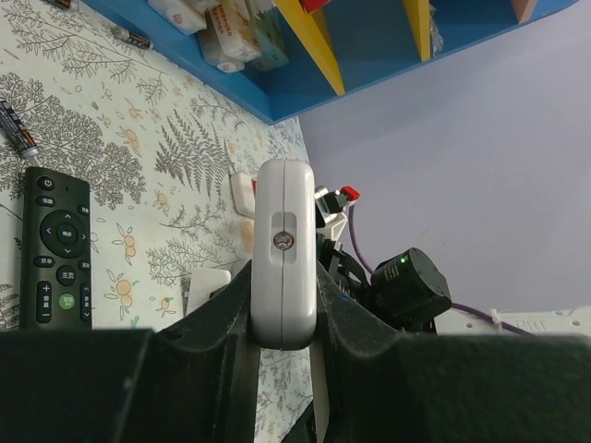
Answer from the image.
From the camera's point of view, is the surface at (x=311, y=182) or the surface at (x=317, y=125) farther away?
the surface at (x=317, y=125)

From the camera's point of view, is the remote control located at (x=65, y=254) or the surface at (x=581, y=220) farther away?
the surface at (x=581, y=220)

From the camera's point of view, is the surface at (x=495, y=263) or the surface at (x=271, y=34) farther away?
the surface at (x=495, y=263)

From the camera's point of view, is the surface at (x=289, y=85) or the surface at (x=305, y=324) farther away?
the surface at (x=289, y=85)

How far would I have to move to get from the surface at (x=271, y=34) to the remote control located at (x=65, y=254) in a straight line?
47.5 centimeters

